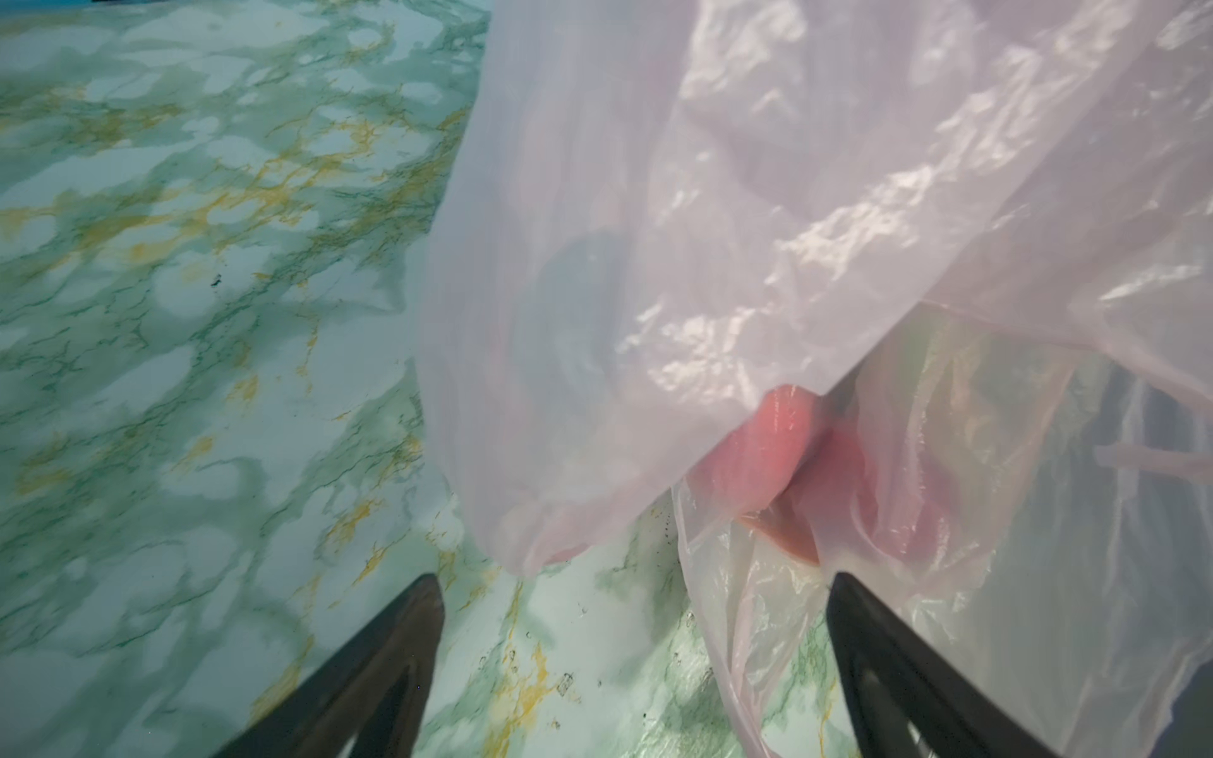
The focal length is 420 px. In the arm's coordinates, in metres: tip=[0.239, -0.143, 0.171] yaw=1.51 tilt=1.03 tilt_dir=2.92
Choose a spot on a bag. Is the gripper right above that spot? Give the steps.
Bag: at (723, 197)
Going straight down, the gripper lands at: (549, 613)
Offset right in the picture ≈ -0.005 m, after correcting for the viewing angle (in raw pixels, the point is right of the landing spot)
Offset up in the picture ≈ 0.043 m
Picture right, in the arm's axes = (cos(yaw), sin(yaw)) = (cos(1.51), sin(1.51)) = (0.061, 0.998)
Picture up, in the arm's axes = (-sin(yaw), cos(yaw)) = (-0.998, 0.061)
Move = offset right * picture right + offset up * picture up = -0.005 * (0.061, 0.998) + 0.043 * (-0.998, 0.061) = (-0.043, -0.002) m
New position = tip + move = (0.239, -0.143) + (-0.043, -0.002) = (0.196, -0.145) m
Distance to move = sqrt((-0.043)^2 + (-0.002)^2) = 0.043 m
Lined up (within 0.02 m)? 0.043 >= 0.02, so no
